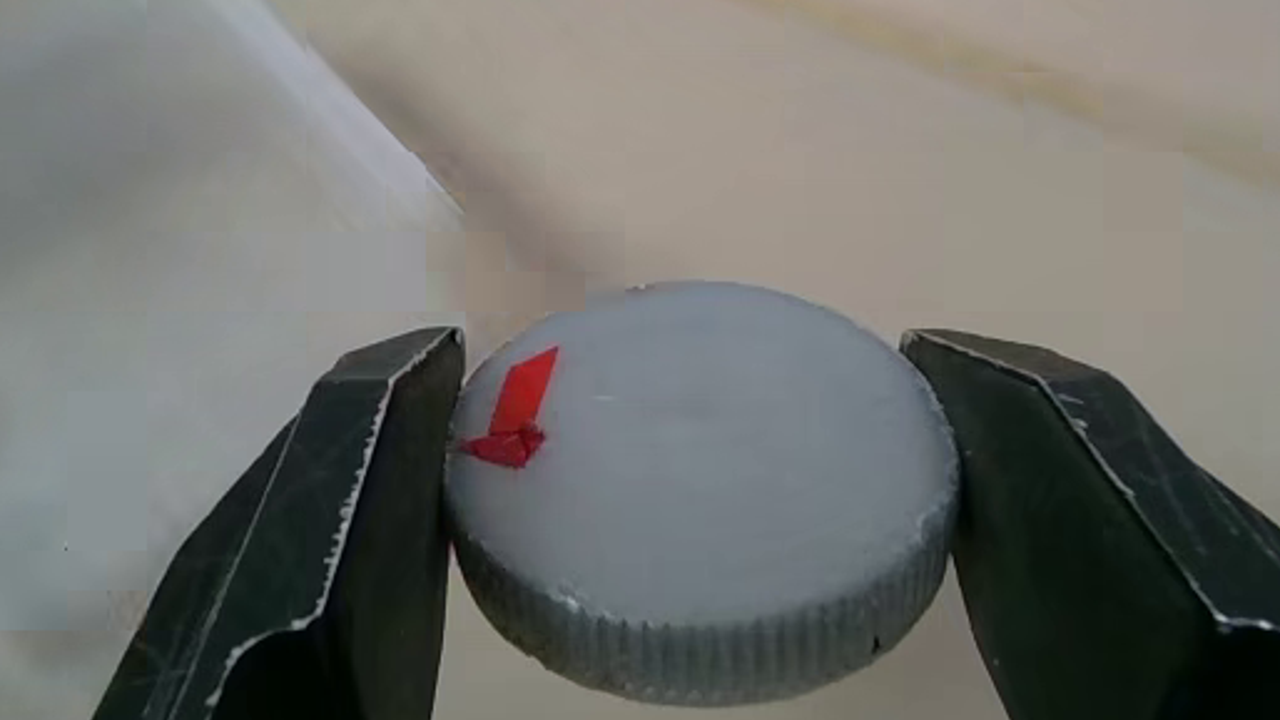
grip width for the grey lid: 4 centimeters
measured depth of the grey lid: 8 centimeters
